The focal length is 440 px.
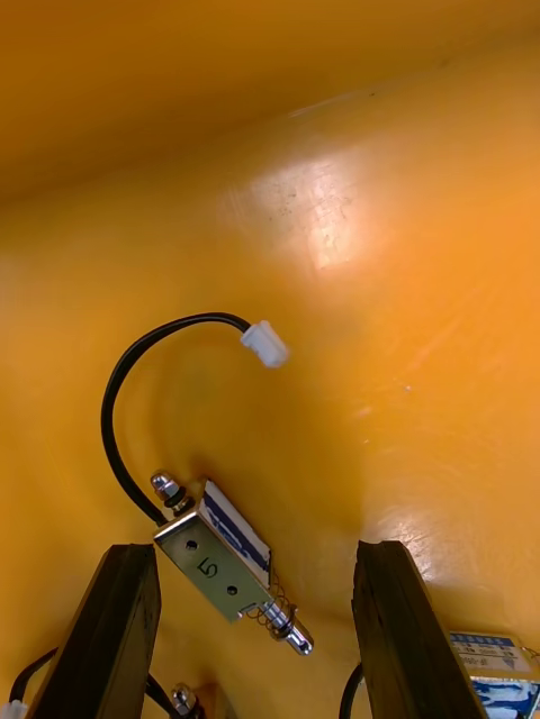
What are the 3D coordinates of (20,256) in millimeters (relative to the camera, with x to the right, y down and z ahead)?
(-56, -22, 103)

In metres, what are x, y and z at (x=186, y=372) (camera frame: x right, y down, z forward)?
(-0.018, 0.006, 0.108)

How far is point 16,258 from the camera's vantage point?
103 millimetres

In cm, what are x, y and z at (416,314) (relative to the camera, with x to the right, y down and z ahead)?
(3.7, -0.8, 10.5)

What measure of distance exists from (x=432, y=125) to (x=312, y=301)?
47 millimetres

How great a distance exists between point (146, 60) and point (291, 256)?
2.01 inches

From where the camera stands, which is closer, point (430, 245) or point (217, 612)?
point (430, 245)

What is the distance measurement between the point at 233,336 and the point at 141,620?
62 millimetres

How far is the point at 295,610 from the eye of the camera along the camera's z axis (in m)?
0.12

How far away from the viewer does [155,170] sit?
9.9cm

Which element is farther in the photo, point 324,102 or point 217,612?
point 217,612

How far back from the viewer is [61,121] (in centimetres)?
9.4

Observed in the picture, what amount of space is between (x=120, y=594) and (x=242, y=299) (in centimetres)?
6.6

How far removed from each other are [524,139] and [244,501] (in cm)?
10.8

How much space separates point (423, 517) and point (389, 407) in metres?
0.03

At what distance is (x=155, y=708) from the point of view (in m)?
0.13

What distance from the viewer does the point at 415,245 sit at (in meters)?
0.10

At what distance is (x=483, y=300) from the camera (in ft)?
0.34

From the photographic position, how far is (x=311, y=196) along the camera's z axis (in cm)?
10.0

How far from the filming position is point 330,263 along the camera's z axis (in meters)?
0.10
